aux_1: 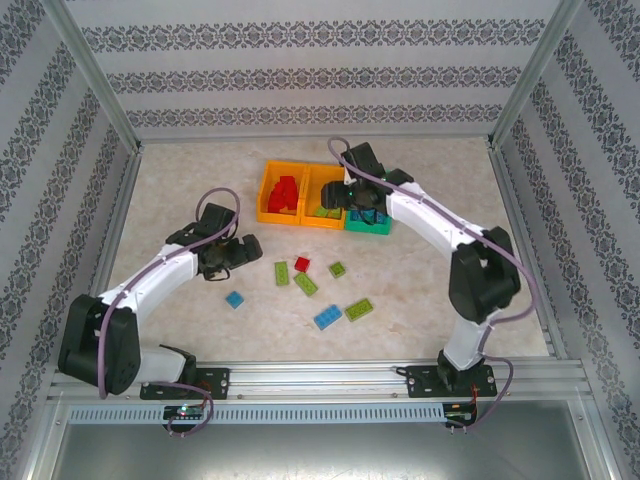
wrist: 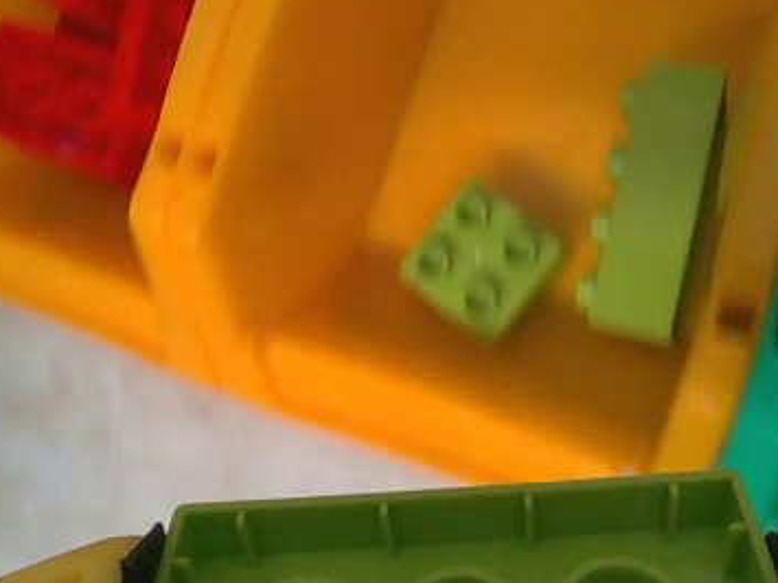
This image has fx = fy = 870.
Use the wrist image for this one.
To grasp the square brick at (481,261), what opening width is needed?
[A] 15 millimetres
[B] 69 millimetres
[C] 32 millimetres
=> C
